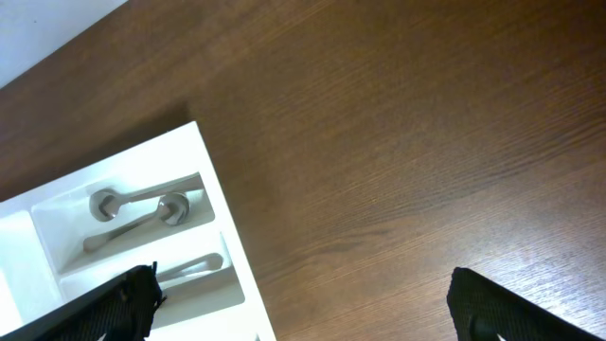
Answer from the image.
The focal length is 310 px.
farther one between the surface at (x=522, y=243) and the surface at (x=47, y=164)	surface at (x=47, y=164)
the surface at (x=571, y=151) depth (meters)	0.33
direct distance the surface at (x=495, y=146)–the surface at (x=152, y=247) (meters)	0.42
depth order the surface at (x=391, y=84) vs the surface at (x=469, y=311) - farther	surface at (x=391, y=84)
